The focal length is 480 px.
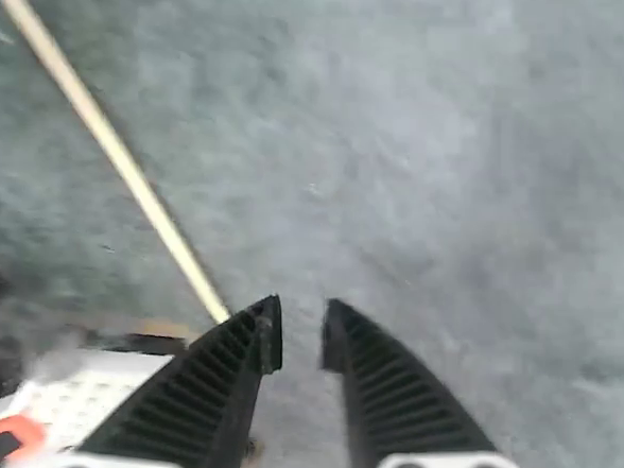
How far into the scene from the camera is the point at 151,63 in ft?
0.525

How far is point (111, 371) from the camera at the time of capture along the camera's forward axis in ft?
0.635

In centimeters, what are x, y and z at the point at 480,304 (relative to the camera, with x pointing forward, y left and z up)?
(19.6, -6.9, -2.9)

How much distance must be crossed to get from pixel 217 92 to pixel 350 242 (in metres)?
0.073

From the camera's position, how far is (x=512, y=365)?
20.8 centimetres

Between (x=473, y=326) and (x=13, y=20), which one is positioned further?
(x=473, y=326)

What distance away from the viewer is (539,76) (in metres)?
0.162

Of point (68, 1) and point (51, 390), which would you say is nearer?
point (68, 1)

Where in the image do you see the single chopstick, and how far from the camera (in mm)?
(105, 142), 170 mm

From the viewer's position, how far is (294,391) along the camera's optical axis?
0.216m

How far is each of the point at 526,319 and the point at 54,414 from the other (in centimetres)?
20.0

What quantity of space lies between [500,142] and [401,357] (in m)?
0.099

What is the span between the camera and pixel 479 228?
183 millimetres

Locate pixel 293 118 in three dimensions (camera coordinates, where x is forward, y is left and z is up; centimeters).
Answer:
(16.7, 0.6, 4.0)

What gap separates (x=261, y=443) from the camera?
0.228 meters

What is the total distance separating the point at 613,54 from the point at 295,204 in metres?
0.119

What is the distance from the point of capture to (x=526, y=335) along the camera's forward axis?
20.2 centimetres

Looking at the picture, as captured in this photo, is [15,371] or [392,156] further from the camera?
[15,371]
